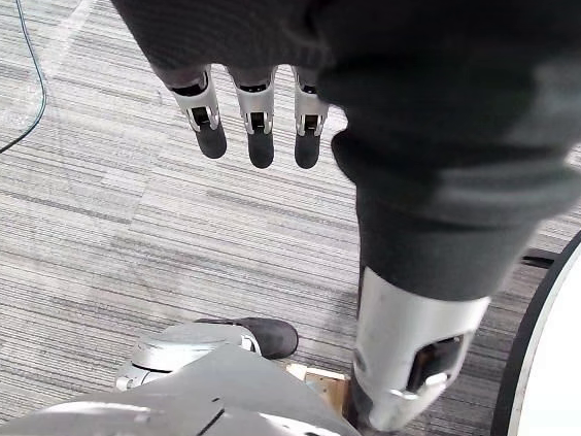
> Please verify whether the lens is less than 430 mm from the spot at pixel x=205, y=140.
yes
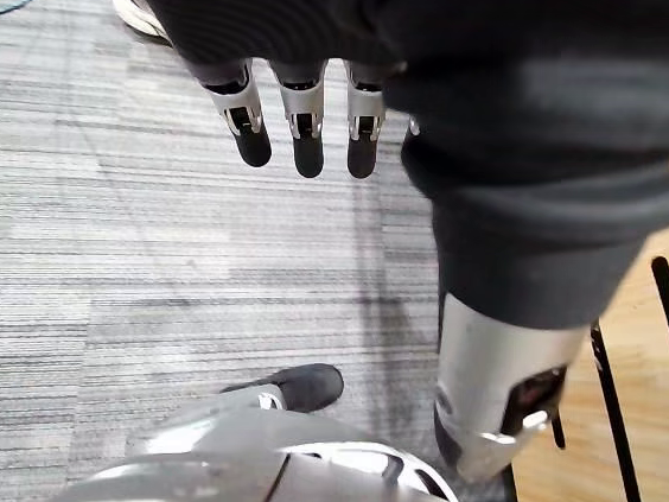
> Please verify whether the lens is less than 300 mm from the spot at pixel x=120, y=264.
no
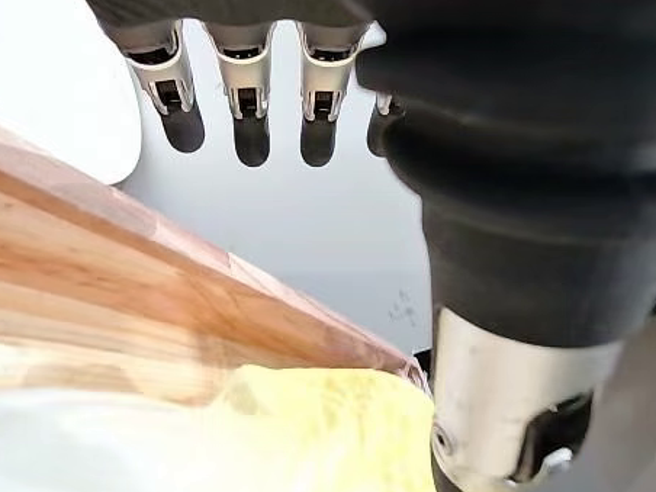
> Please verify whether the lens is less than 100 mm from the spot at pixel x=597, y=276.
yes
